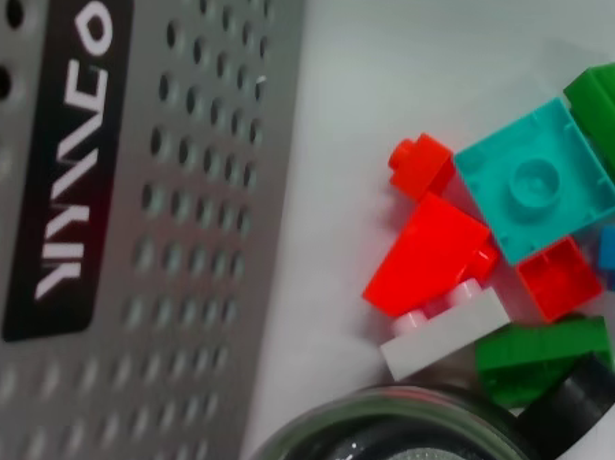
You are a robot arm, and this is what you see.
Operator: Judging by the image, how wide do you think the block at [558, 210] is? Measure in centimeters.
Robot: approximately 3.1 cm
